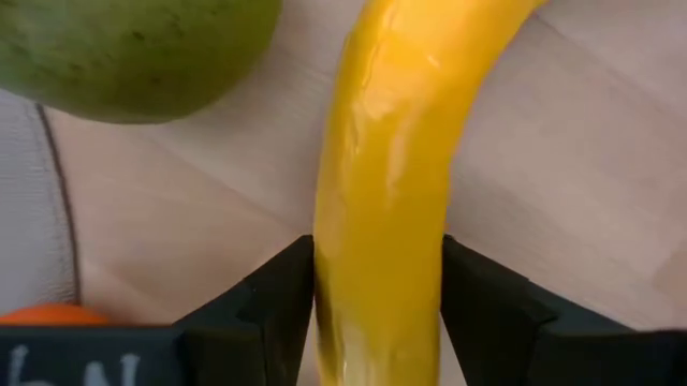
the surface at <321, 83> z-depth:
4 inches.
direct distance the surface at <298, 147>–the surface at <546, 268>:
3 inches.
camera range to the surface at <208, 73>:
3 inches.
